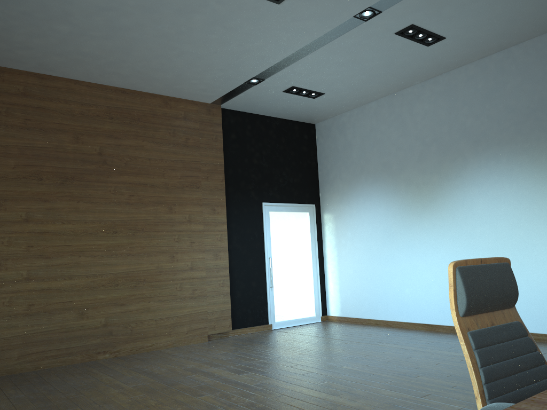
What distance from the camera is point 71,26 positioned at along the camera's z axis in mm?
4952

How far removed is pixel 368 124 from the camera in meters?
7.96

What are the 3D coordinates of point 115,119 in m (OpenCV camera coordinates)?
(-2.21, -1.50, 6.59)

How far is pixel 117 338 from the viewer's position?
20.8 feet

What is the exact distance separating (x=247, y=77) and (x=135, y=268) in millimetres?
3078

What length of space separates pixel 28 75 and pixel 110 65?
1.06m

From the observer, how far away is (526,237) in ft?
19.3

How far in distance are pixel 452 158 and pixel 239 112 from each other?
3508mm

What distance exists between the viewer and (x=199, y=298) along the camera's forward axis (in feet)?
23.3

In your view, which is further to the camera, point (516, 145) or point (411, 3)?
point (516, 145)

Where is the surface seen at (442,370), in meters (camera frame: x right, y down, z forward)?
(1.65, 1.40, 4.61)

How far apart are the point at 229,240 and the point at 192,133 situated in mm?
1778

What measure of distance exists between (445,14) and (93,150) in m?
4.64

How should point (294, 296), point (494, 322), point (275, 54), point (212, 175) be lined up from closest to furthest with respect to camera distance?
1. point (494, 322)
2. point (275, 54)
3. point (212, 175)
4. point (294, 296)

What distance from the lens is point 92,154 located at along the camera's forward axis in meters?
6.36

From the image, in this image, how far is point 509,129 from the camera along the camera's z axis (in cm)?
606

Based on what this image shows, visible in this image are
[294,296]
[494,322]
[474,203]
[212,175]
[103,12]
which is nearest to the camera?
[494,322]

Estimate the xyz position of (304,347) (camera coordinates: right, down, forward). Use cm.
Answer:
(41, 159, 625)

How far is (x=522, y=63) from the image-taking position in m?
5.93

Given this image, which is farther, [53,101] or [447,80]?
[447,80]

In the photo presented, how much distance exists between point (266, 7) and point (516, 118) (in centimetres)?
348

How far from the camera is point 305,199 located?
8.69 m
